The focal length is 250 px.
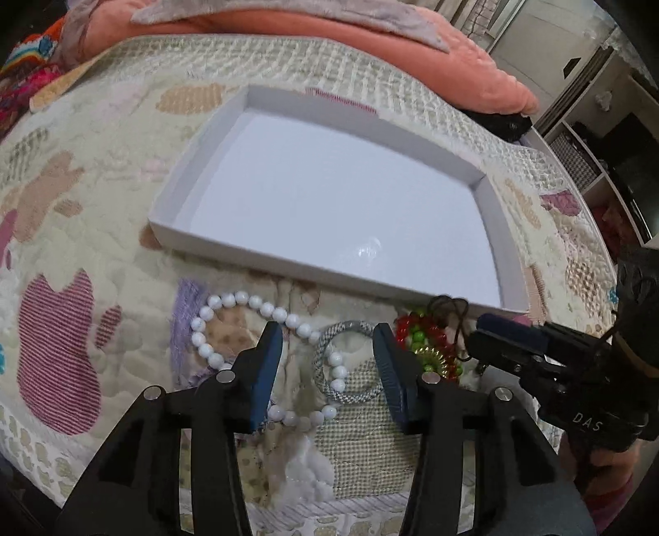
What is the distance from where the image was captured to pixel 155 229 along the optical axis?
0.439ft

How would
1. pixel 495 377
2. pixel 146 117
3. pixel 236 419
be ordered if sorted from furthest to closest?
pixel 146 117, pixel 495 377, pixel 236 419

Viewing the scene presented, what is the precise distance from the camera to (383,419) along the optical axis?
15.1 centimetres

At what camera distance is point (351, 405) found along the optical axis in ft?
0.492

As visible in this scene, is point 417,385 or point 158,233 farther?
point 158,233

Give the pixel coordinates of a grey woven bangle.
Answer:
[350,397]

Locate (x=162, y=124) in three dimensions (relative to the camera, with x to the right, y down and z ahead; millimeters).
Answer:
(-187, -166, 209)

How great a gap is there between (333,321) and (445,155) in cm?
26.6

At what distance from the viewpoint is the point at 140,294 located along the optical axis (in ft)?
0.455

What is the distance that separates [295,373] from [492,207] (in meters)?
0.311

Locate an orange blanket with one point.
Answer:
(473, 69)

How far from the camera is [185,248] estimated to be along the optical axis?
0.495 feet

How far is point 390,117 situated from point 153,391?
17.06 inches

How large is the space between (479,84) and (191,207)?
0.701m

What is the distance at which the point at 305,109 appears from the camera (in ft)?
0.828

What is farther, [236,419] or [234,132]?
[234,132]

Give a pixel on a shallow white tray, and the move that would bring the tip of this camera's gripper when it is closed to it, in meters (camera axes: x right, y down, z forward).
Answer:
(492, 215), offset (0.219, -0.107, 0.147)

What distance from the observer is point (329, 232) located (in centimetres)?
20.1

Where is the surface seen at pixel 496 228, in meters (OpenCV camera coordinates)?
(0.216, -0.054, 0.268)

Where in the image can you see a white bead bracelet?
(243, 299)

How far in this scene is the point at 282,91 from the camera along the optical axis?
0.766 ft
